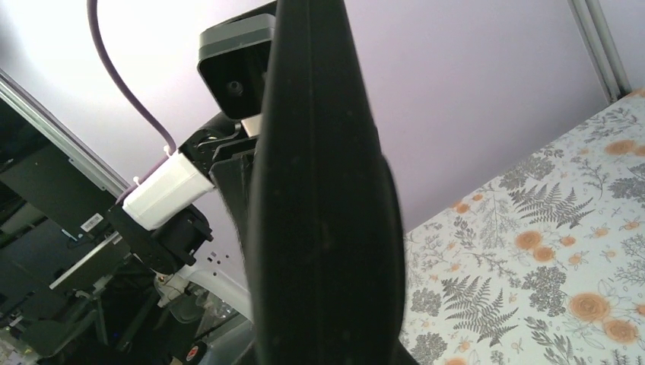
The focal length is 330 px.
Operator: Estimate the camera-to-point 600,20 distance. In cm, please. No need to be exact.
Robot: 63 centimeters
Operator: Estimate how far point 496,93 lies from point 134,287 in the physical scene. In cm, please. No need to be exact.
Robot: 383 centimeters
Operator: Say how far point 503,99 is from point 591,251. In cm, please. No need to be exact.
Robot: 37 centimeters
